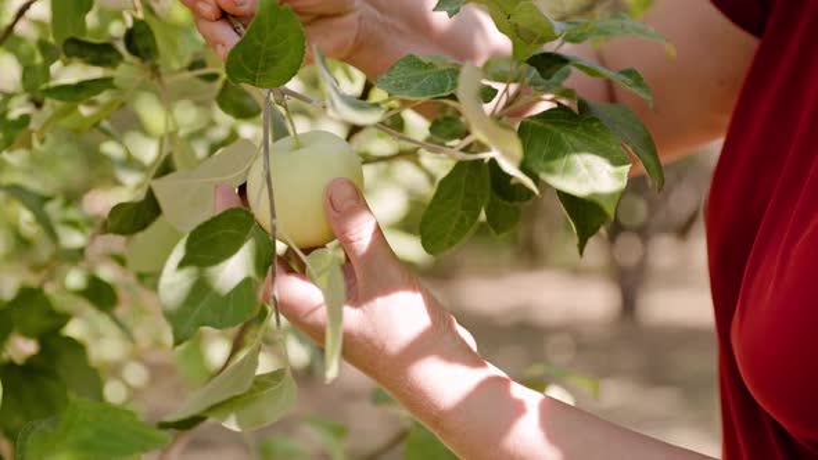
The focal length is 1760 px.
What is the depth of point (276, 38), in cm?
96.6
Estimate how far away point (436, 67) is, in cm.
100.6
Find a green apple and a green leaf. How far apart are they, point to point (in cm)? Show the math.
Green apple: at (301, 184), depth ≈ 102.5 cm
Green leaf: at (333, 304), depth ≈ 89.9 cm
Offset across the image ≈ 6.8 cm
Depth offset = 102.5 - 89.9 = 12.6 cm
Total distance = √(offset across the image² + depth offset²) = √(6.8² + 12.6²) = 14.3 cm
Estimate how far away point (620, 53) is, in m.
1.408
